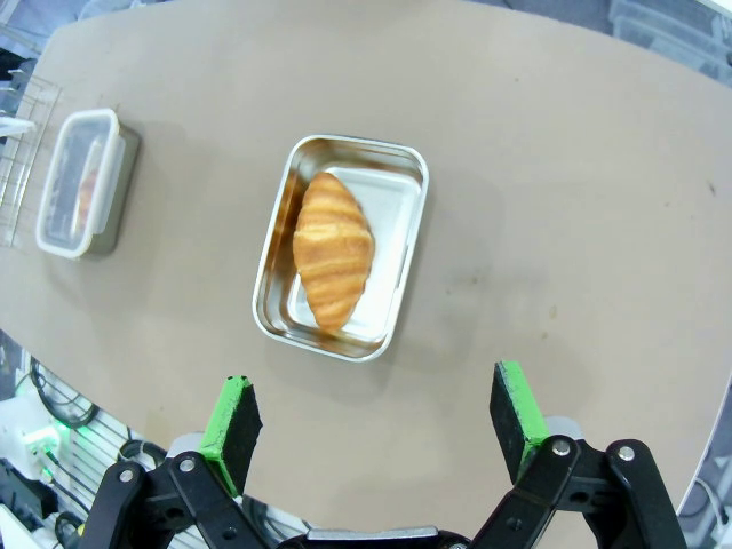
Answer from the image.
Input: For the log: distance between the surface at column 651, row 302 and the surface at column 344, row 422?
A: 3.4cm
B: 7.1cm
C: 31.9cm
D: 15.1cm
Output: C
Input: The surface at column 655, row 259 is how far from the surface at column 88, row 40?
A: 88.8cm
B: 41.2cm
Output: A
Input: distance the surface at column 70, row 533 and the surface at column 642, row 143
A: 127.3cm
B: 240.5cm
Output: A
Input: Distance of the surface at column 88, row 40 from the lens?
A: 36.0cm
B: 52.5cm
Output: B
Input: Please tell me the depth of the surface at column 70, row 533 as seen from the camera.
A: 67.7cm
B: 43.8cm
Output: A
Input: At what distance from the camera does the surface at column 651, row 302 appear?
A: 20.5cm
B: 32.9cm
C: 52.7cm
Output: B
